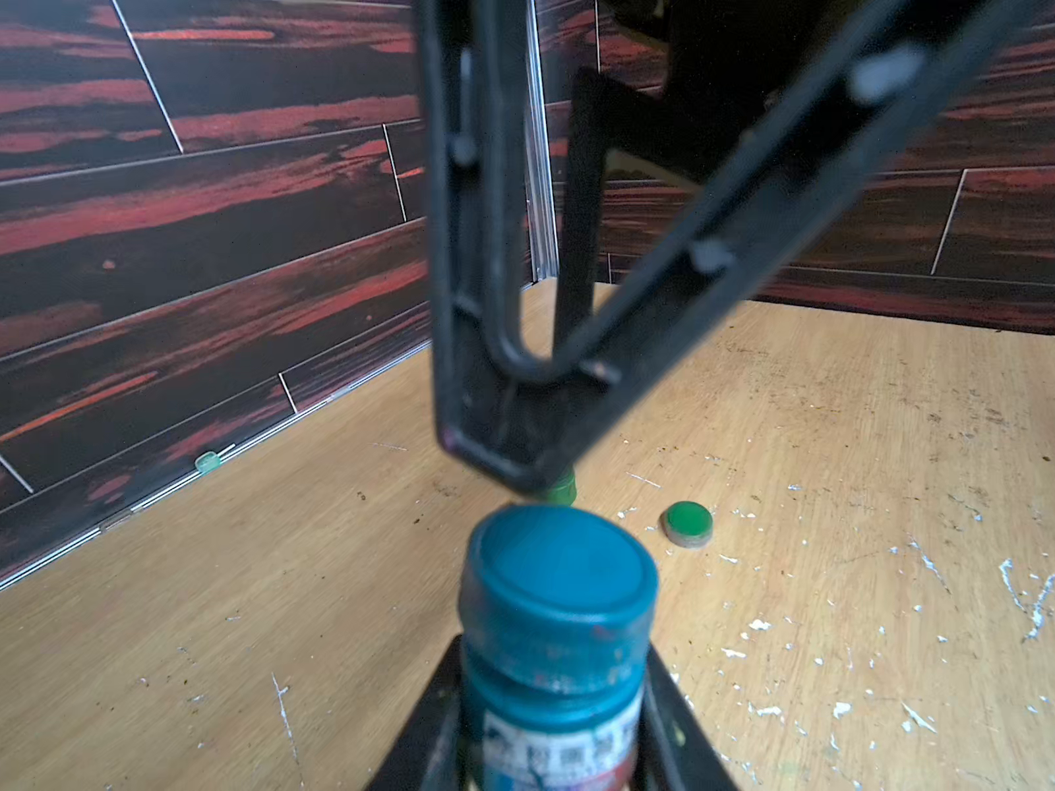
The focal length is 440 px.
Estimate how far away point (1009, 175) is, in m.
0.48
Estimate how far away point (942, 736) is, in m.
0.21
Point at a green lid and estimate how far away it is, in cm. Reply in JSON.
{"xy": [686, 520], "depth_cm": 32.2}
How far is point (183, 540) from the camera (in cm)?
38.1
